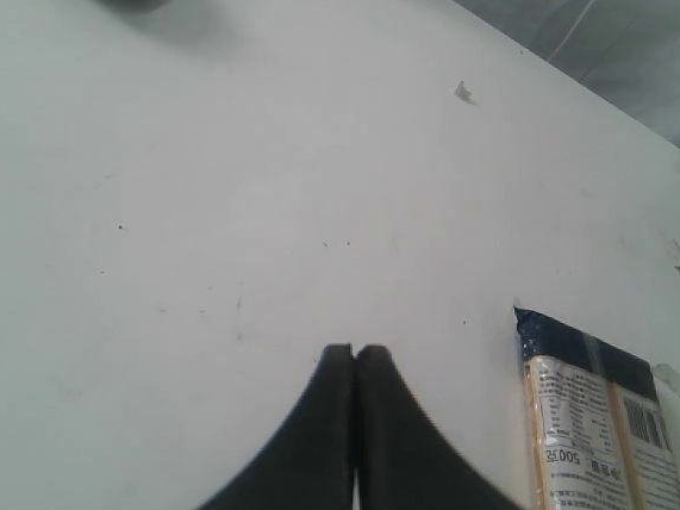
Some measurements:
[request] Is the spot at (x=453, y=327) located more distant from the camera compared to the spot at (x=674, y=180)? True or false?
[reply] False
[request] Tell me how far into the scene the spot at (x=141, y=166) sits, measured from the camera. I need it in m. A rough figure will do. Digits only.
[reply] 0.30
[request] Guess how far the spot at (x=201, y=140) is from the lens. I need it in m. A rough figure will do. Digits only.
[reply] 0.33
